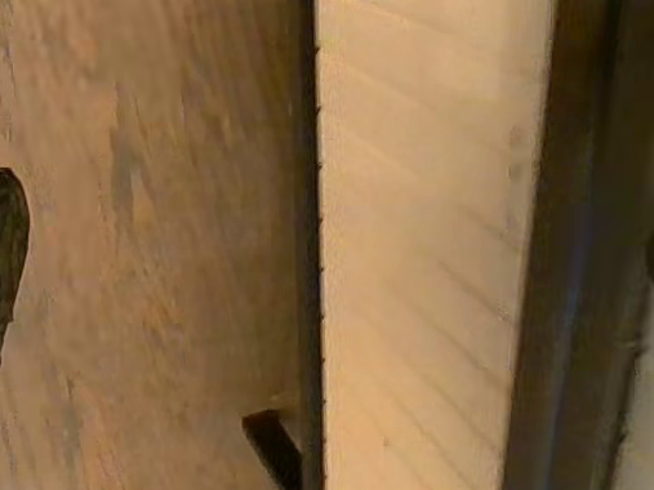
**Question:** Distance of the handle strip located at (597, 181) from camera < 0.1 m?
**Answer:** nope

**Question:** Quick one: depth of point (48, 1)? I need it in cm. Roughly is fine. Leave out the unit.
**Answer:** 35

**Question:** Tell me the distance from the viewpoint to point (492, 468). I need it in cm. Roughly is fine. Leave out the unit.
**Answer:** 24

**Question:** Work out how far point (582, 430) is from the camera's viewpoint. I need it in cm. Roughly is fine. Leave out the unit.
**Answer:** 17

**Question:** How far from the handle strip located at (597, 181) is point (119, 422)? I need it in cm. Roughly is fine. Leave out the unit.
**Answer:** 36

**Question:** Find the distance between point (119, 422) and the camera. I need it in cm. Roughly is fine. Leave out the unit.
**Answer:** 46

